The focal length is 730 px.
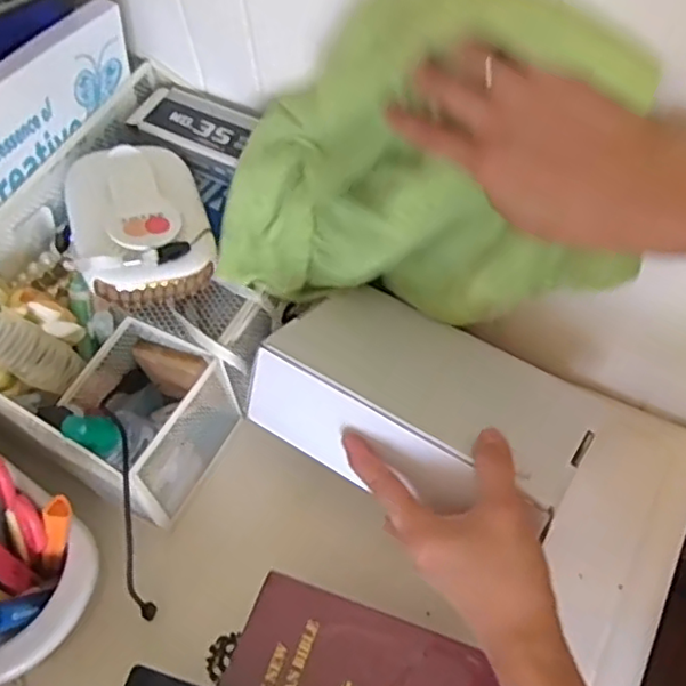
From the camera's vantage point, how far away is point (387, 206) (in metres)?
0.451

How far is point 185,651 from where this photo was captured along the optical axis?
1.701 feet

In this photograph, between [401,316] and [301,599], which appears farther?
[401,316]

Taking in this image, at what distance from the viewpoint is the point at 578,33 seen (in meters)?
0.340

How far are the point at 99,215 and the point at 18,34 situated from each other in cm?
11.3

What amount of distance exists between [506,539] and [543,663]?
59mm

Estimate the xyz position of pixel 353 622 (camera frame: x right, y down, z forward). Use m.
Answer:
(0.006, 0.165, 0.431)

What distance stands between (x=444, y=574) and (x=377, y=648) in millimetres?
79

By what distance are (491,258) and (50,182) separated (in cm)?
29.0

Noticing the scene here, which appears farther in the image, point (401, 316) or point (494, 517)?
point (401, 316)

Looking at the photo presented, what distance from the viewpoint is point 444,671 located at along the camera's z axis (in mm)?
414

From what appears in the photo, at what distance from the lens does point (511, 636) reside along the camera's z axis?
344 mm

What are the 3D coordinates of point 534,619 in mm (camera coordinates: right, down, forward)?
(92, 132, 349)

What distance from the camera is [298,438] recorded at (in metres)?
0.477

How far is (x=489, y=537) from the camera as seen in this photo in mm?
368

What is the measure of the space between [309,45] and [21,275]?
236 mm

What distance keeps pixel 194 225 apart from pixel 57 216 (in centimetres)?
10.3

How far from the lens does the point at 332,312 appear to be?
0.510m

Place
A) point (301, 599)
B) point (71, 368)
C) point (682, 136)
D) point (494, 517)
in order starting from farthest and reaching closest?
1. point (71, 368)
2. point (301, 599)
3. point (494, 517)
4. point (682, 136)

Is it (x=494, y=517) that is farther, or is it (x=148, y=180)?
(x=148, y=180)

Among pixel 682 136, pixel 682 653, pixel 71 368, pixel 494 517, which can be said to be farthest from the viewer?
pixel 682 653

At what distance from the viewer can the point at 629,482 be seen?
51.4 cm

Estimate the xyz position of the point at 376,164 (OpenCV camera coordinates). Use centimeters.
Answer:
(2.1, -11.5, 47.1)
